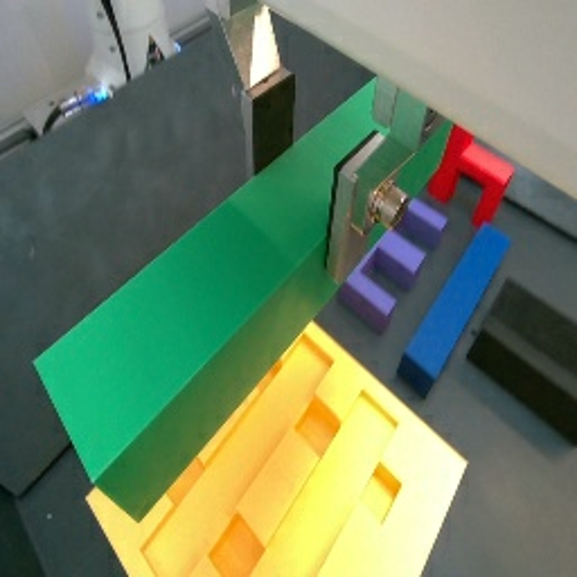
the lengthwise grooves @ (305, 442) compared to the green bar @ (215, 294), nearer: The green bar.
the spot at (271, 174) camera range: 14.2 centimetres.
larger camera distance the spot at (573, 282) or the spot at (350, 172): The spot at (573, 282).
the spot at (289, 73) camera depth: 13.3 centimetres.
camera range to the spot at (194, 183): 43.8 centimetres.
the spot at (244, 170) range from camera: 47.6 centimetres.
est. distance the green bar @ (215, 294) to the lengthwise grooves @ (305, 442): 22.4 centimetres.
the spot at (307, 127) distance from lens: 53.7 centimetres.
